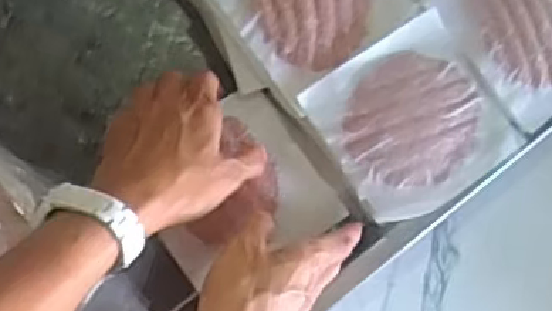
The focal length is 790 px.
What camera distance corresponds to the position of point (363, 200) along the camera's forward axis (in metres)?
0.508

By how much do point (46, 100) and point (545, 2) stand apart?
337mm

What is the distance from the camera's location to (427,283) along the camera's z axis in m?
0.552

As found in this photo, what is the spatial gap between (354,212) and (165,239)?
0.408 feet

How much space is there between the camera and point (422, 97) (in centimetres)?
51.4

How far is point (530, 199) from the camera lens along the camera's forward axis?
571mm

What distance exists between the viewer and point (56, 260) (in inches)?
13.35

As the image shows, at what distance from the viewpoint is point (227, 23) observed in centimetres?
50.3

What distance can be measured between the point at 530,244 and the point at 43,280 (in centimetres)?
36.7

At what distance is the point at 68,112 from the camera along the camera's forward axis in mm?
513

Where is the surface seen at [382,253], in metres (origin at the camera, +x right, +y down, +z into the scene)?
(0.067, 0.062, 0.509)

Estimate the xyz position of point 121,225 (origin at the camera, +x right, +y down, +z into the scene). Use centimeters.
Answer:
(-7.3, 3.3, 36.9)

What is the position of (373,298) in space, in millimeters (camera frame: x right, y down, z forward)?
(66, 97, 540)

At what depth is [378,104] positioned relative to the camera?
20.00 inches

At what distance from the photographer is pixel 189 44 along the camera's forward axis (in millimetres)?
533

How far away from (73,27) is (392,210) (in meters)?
0.241

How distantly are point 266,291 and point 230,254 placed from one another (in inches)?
1.15

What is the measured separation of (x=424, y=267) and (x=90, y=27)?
0.280m
